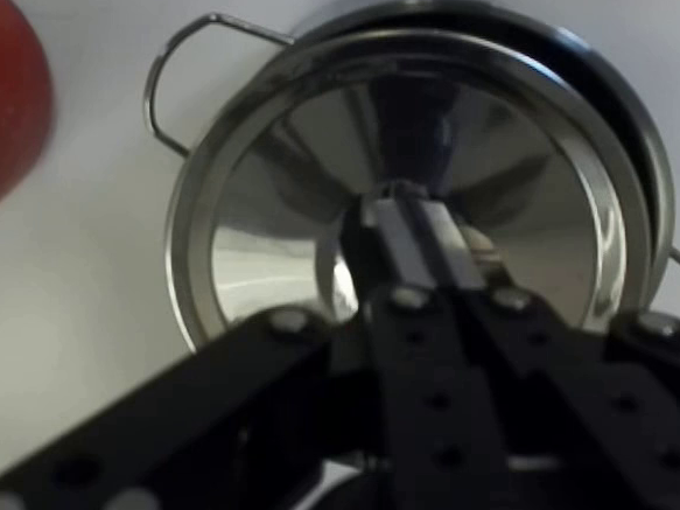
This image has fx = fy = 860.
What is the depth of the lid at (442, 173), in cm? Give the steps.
True size ≈ 9.3 cm
Endpoints: (176, 187), (631, 164)
Size in the image = √((631 - 176)² + (187 - 164)²) = 456 px
Distance from the camera = focal length · true size / size in the image = 860 · 9.3 / 456 = 17.5 cm
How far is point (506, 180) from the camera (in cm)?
17.7
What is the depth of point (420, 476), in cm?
8.5
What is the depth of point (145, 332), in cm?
27.8
